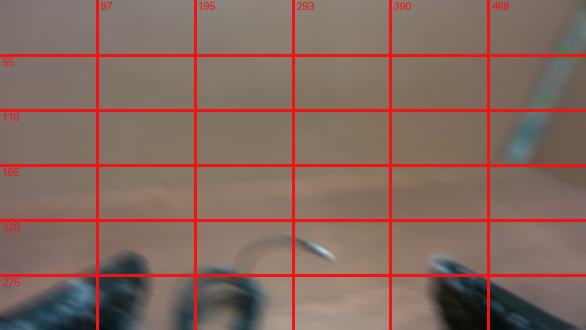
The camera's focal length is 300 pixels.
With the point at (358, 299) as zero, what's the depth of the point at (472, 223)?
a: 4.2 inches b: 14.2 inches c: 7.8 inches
c
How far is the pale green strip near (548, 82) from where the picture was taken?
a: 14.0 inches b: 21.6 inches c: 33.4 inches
c
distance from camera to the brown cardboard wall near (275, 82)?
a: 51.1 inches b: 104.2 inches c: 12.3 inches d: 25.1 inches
d
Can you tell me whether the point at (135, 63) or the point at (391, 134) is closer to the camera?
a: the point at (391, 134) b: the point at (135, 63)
b
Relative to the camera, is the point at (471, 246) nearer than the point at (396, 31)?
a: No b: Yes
b
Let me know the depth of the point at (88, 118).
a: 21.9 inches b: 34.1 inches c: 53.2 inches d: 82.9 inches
a
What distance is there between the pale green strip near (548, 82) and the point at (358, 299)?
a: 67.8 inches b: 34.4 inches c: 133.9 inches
b
